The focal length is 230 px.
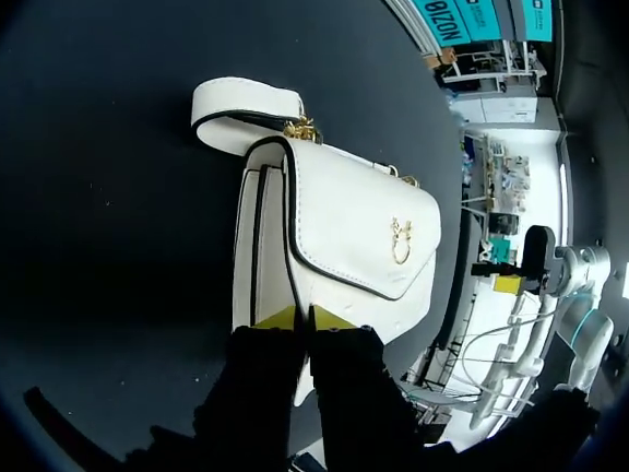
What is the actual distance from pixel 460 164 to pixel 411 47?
0.438 metres

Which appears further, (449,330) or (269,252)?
(449,330)

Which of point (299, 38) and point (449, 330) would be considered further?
point (449, 330)

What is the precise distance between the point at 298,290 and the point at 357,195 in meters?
0.059

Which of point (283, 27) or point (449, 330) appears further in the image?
point (449, 330)

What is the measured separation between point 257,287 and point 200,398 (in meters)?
0.096

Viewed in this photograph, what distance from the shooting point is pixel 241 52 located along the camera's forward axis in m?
0.111

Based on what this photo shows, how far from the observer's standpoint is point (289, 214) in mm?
100

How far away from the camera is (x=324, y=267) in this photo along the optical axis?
4.33 inches

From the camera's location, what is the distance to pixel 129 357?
3.31 inches

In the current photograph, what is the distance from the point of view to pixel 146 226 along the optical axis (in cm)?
9.2

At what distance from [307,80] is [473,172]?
4.835 metres

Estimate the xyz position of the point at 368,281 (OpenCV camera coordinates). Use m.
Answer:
(0.032, 0.026, 0.131)

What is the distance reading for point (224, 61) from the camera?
0.105m

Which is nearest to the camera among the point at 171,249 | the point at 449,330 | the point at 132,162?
the point at 132,162

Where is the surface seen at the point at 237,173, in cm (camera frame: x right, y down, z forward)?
(-4.4, -3.6, 12.5)

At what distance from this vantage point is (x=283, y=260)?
0.372 ft

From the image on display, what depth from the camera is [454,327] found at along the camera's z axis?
3.106 feet

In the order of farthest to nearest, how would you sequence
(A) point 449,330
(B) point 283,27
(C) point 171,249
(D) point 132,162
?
(A) point 449,330
(B) point 283,27
(C) point 171,249
(D) point 132,162

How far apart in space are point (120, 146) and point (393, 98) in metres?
0.308

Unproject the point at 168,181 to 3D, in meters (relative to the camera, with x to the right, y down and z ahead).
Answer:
(-0.073, -0.027, 0.098)

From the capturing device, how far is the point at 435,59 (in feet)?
2.222

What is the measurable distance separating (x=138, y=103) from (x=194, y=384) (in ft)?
0.553
